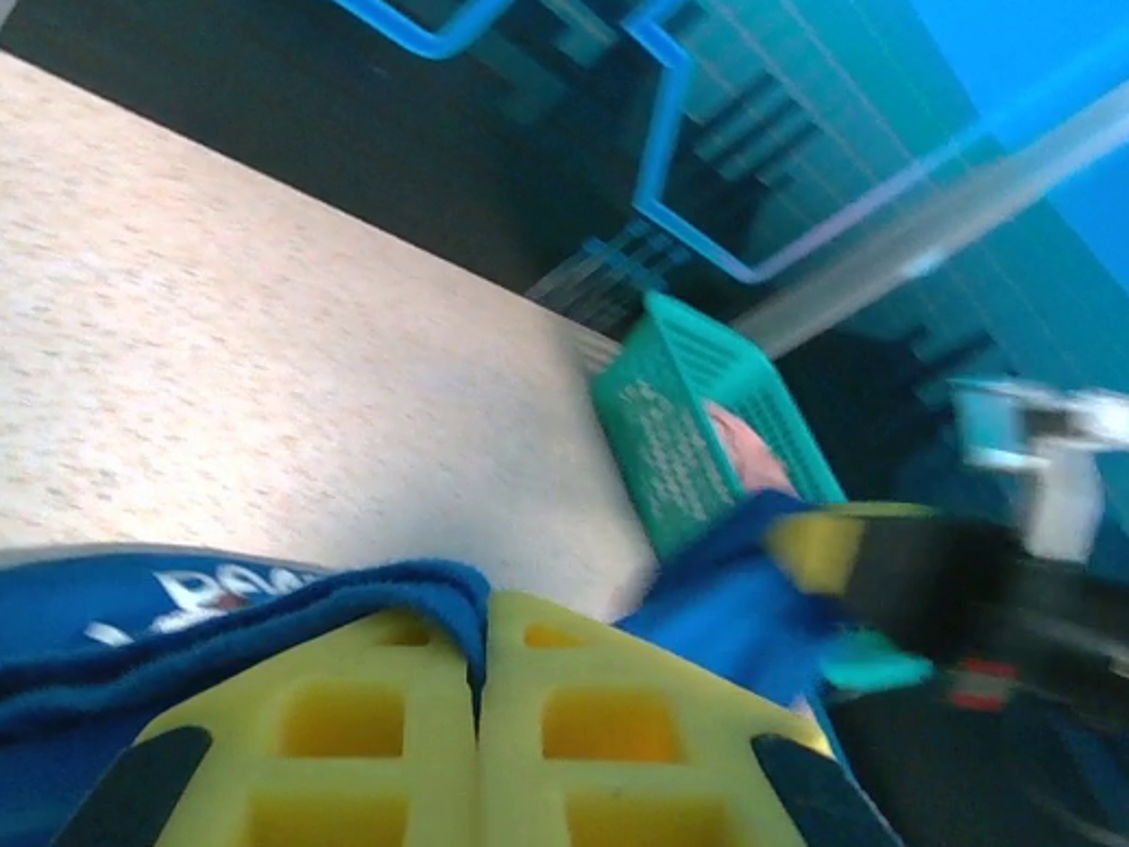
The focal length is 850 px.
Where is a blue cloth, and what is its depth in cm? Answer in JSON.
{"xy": [720, 606], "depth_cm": 36.3}
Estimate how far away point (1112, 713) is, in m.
0.320
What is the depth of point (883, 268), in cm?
87.8
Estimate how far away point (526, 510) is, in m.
0.619
